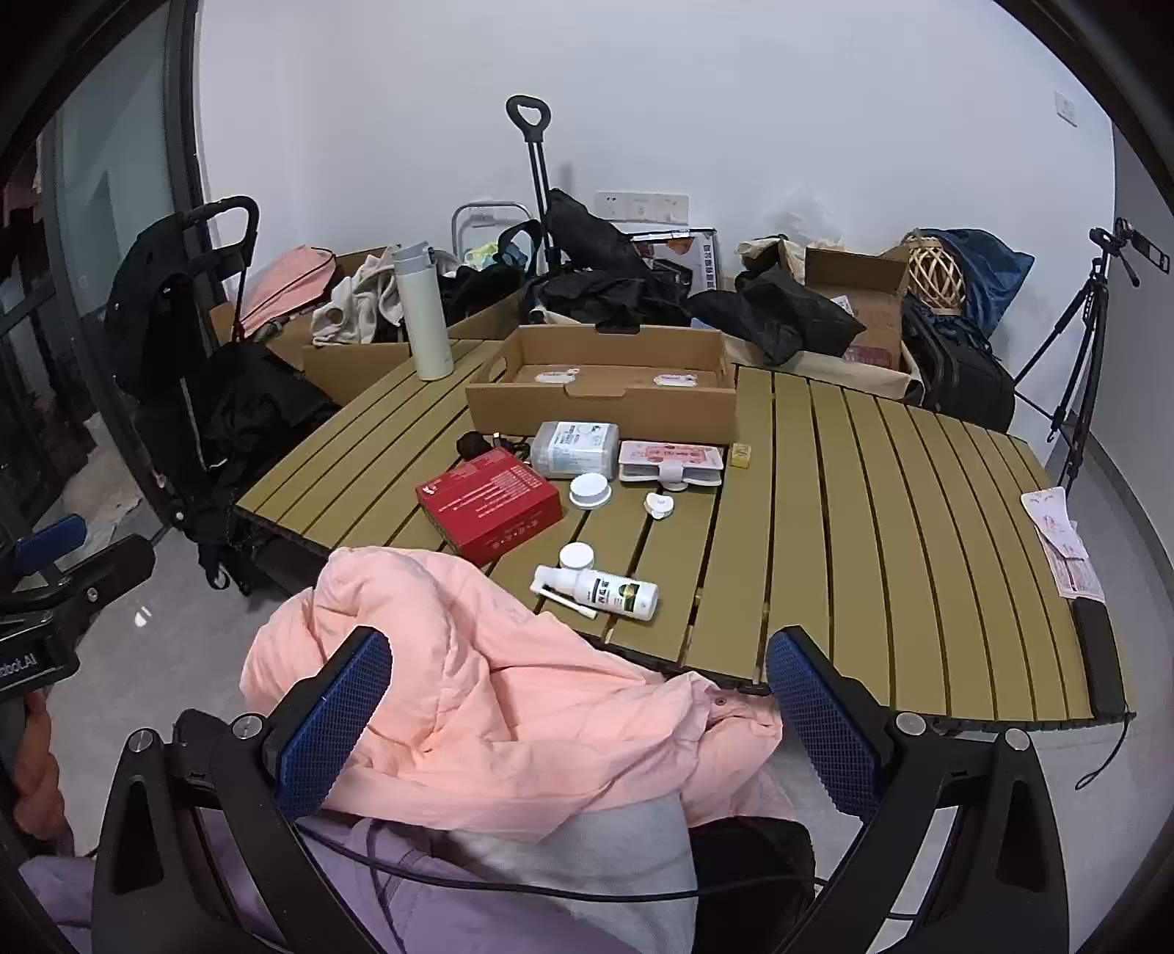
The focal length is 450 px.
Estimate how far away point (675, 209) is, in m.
1.011
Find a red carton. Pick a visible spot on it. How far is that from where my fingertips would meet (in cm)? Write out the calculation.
Where the fingertips would meet: at (582, 623), depth: about 12.9 cm
Red carton: at (486, 505), depth: about 40.3 cm
Forward = object depth - fingertip depth = 40.3 - 12.9 = 27.4 cm
Right of the fingertips: about -8.4 cm
Down from the fingertips: about -3.1 cm
Total distance = sqrt(forward^2 + right^2 + down^2) = sqrt(27.4^2 + (-8.4)^2 + (-3.1)^2) = 28.8 cm
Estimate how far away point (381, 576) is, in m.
0.274
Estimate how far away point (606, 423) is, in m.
0.480
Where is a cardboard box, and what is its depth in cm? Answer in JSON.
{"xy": [596, 352], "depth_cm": 67.5}
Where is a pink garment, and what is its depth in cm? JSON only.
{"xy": [503, 726], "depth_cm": 23.9}
